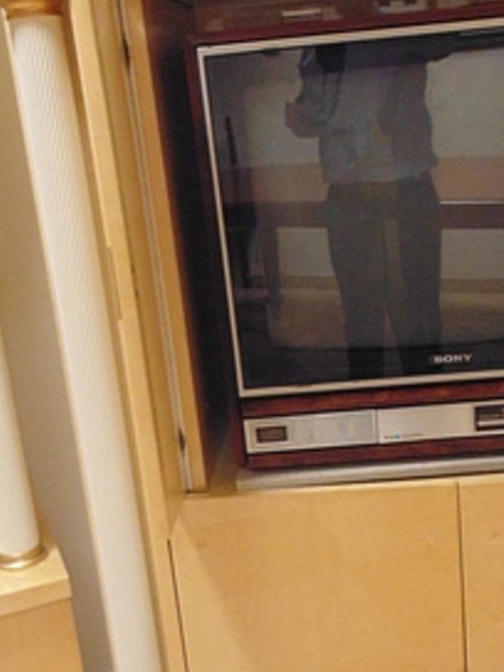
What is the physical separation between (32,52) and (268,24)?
0.39 metres

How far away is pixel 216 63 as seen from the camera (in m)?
1.14

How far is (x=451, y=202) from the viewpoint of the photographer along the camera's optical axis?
1.17 metres

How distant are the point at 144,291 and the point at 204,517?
1.06ft

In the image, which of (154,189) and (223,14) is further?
(223,14)

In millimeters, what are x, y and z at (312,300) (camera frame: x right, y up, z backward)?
(79, 45, -1205)

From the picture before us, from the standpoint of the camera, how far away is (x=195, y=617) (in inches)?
51.2

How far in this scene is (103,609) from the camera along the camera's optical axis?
193cm

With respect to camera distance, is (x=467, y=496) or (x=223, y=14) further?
(x=223, y=14)

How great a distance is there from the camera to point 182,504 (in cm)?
126

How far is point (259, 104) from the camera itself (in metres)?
1.15

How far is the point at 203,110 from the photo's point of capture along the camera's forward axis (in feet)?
3.79

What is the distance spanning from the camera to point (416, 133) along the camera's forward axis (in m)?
1.15

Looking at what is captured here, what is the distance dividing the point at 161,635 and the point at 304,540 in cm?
27

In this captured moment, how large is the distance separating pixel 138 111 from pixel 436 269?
0.41m

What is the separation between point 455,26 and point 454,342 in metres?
0.39

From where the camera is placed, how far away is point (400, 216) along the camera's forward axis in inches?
46.2

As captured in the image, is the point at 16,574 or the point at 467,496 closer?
the point at 467,496

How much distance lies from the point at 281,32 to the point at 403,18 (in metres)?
0.15

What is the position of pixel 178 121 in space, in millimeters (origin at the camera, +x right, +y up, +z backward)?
(-100, 298, -1332)

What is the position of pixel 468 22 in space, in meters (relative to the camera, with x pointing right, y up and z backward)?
(0.26, 0.37, -1.11)
